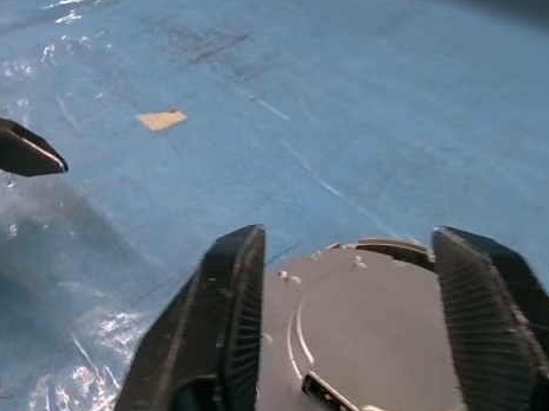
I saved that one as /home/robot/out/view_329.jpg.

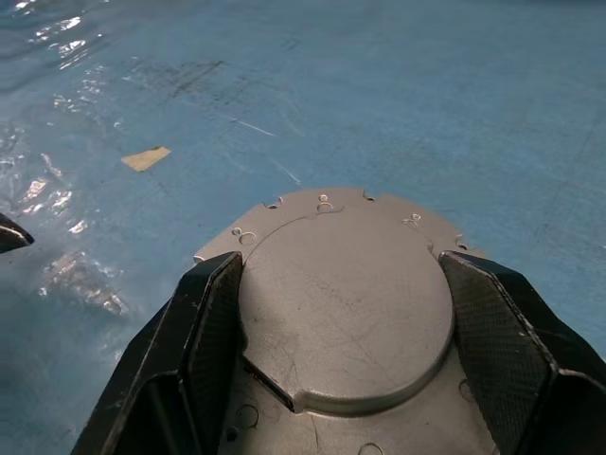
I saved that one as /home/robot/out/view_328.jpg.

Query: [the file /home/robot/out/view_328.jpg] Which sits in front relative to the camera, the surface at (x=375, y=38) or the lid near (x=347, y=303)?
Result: The lid near (x=347, y=303).
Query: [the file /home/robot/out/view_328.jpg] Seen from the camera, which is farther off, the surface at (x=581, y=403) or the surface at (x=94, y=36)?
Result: The surface at (x=94, y=36).
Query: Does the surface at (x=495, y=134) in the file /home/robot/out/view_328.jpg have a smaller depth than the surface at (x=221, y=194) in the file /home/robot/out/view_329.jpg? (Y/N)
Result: Y.
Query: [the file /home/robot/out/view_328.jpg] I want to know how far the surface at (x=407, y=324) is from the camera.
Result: 8.6 cm.
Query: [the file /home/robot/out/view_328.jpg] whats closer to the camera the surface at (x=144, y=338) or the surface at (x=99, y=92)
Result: The surface at (x=144, y=338).
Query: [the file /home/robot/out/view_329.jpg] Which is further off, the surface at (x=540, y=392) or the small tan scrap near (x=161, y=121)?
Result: The small tan scrap near (x=161, y=121).
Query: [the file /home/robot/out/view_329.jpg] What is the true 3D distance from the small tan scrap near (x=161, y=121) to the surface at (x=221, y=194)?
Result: 9.4 cm.
